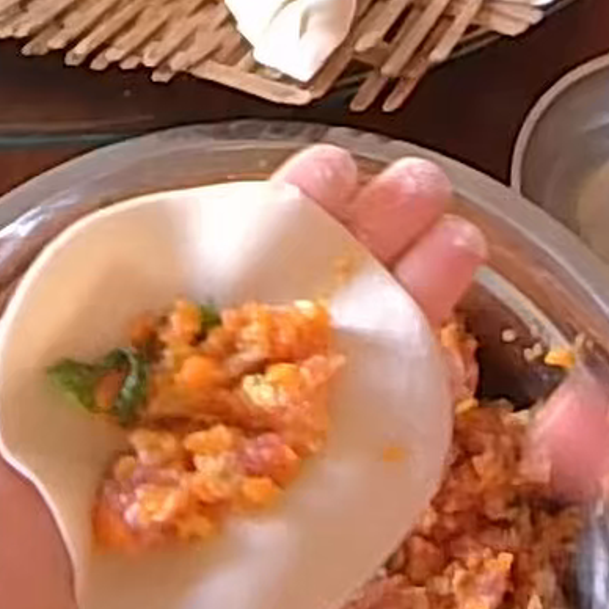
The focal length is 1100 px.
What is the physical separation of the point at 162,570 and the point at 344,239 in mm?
72

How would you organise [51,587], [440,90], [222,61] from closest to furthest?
[51,587]
[222,61]
[440,90]

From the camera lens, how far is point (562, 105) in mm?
371

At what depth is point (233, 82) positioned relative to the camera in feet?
1.098

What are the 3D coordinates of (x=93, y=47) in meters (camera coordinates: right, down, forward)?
(-0.065, -0.079, 0.340)

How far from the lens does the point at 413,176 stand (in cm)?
22.2

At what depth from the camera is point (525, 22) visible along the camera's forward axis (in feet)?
1.181

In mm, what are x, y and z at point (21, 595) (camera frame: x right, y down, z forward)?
(-47, 48, 179)

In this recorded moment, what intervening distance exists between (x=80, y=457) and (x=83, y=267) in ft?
0.115

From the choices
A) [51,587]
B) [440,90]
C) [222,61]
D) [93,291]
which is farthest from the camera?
[440,90]

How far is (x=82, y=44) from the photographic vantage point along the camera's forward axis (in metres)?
0.340

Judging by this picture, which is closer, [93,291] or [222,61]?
[93,291]

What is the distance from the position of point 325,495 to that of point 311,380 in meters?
0.021

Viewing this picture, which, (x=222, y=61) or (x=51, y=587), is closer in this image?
(x=51, y=587)

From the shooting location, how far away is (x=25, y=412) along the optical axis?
191 millimetres

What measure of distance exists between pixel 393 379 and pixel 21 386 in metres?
0.067

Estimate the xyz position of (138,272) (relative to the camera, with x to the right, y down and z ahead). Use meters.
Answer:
(-0.031, -0.006, 0.208)

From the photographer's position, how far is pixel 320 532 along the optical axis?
0.195 meters

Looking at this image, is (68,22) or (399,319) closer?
(399,319)

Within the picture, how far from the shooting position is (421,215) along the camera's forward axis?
0.724 ft

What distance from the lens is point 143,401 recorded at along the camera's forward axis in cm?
19.9
